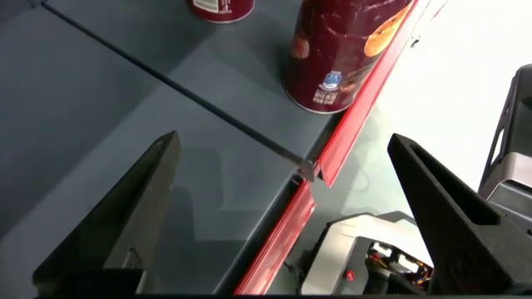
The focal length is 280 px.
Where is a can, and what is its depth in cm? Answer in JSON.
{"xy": [346, 28], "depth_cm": 16.0}
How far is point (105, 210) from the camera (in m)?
0.08
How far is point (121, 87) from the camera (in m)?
0.23
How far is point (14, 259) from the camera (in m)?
0.18
